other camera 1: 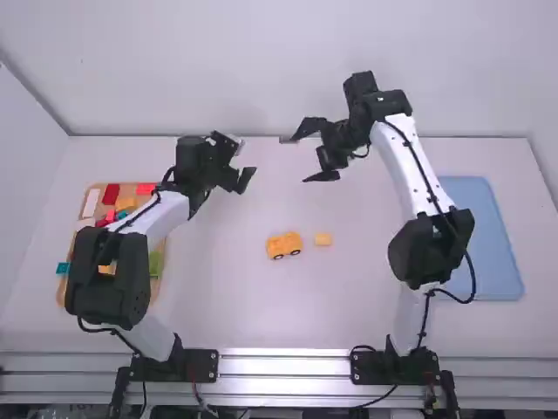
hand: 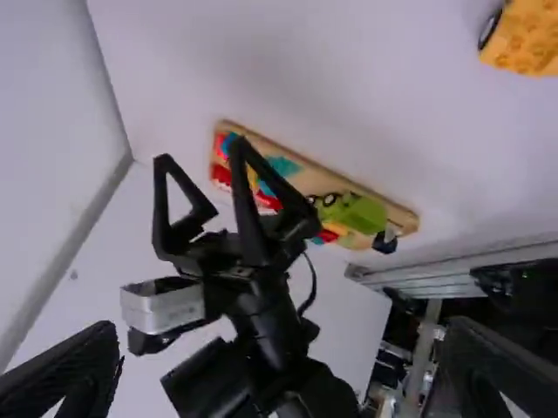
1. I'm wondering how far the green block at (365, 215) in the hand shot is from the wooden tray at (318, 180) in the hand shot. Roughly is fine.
around 9 cm
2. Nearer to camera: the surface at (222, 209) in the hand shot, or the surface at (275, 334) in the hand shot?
the surface at (275, 334) in the hand shot
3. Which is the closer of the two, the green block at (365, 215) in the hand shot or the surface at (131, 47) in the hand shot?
the surface at (131, 47) in the hand shot
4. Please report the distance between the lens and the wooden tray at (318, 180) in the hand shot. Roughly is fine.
around 57 cm
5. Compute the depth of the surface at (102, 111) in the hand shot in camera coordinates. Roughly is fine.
around 63 cm
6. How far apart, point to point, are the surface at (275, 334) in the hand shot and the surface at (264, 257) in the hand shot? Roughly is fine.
around 9 cm
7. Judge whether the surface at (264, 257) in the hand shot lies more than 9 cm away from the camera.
yes
